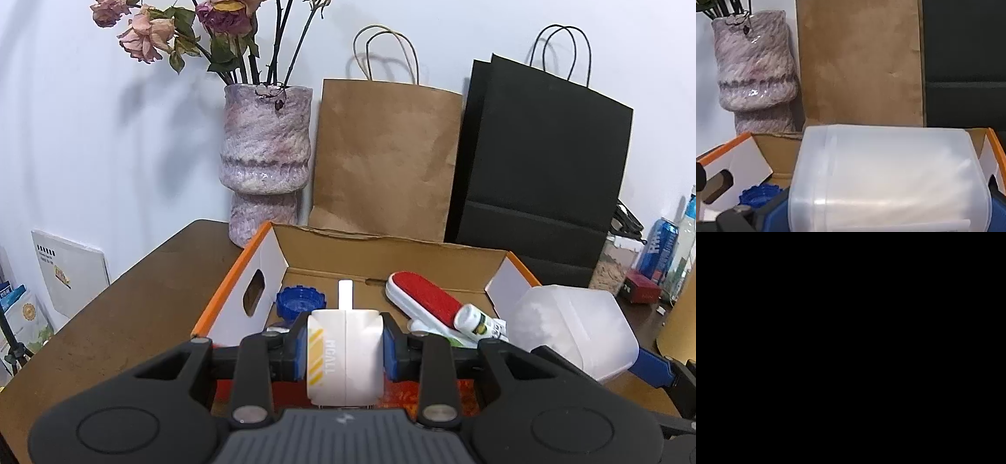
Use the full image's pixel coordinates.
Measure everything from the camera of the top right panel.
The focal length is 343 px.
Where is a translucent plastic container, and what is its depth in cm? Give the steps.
Position in the image: (892, 188)
Endpoints: (789, 193), (990, 190)
Apparent size = √((990 − 789)² + (193 − 190)²) = 201 px
True size ≈ 7.5 cm
Depth = focal length × true size ÷ apparent size = 343 × 7.5 ÷ 201 = 12.8 cm
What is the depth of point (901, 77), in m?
0.465
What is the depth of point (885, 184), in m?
0.125
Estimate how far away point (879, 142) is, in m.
0.145
